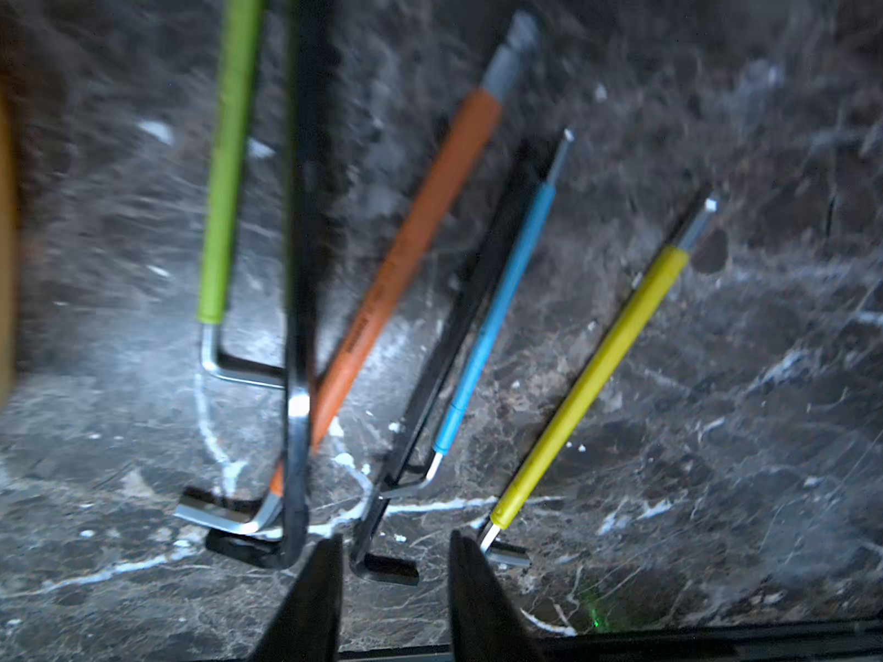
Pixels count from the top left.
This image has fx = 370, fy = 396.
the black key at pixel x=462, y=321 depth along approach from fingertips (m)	0.06
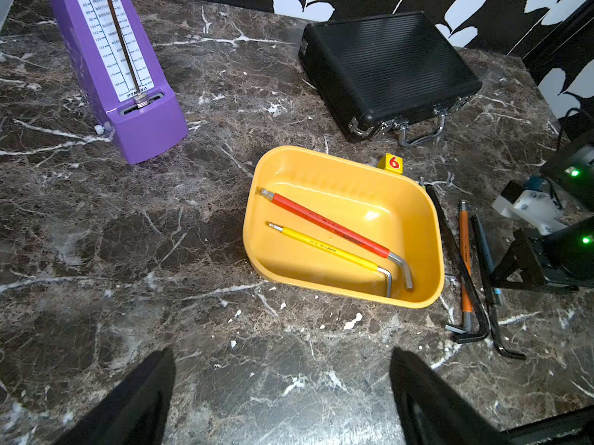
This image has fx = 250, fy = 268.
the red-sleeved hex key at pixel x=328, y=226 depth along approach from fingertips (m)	0.24
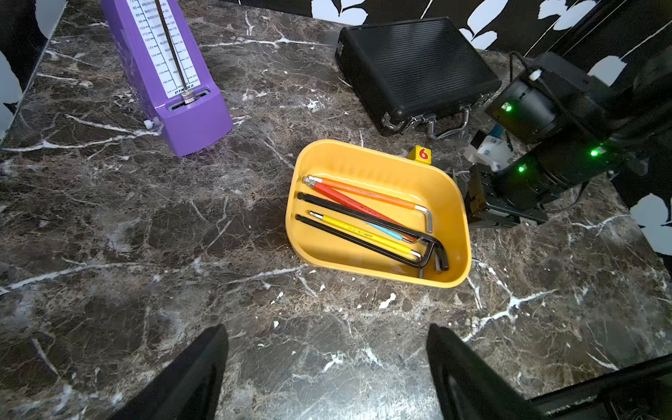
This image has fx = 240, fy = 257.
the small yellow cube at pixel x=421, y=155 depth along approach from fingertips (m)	0.33
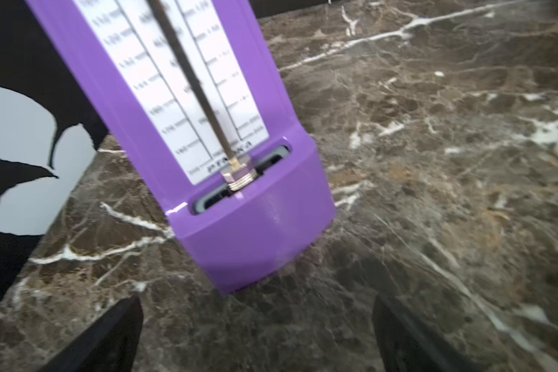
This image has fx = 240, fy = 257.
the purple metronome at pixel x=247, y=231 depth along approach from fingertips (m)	0.03
